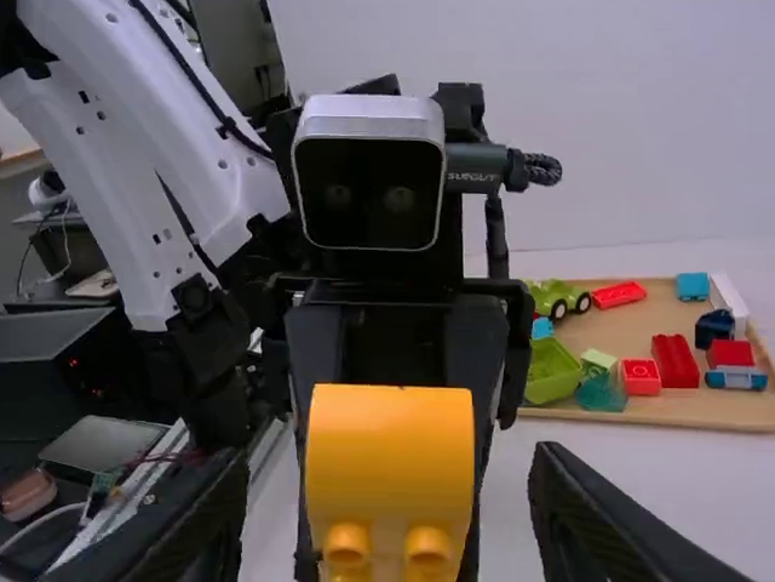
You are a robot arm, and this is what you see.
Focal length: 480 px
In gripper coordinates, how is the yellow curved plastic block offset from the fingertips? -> Left 0 cm / up 1 cm / back 1 cm.
